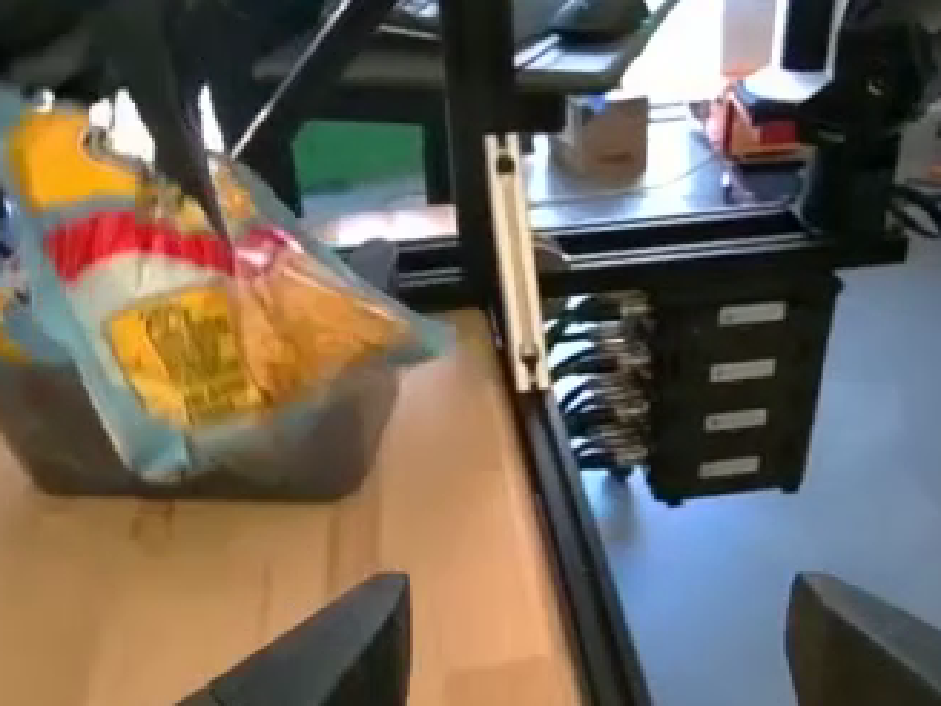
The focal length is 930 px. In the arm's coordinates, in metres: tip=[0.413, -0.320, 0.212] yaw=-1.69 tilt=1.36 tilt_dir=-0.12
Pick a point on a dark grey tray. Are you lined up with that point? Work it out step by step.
Dark grey tray: pixel (285, 457)
Spot straight below the gripper: below the image
Gap right in the image ~ -0.120 m
Gap up in the image ~ 0.285 m
Image right, in the arm's axes = (cos(yaw), sin(yaw)) = (cos(-1.69), sin(-1.69)) = (-0.119, -0.993)
Image up, in the arm's axes = (-sin(yaw), cos(yaw)) = (0.993, -0.119)
Move = gap right * image right + gap up * image up = -0.120 * (-0.119, -0.993) + 0.285 * (0.993, -0.119) = (0.297, 0.085) m
New position = tip + move = (0.413, -0.320) + (0.297, 0.085) = (0.710, -0.235) m
Distance to move = sqrt(0.297**2 + 0.085**2) = 0.309 m
Lined up (within 0.02 m)? 0.309 >= 0.02, so no
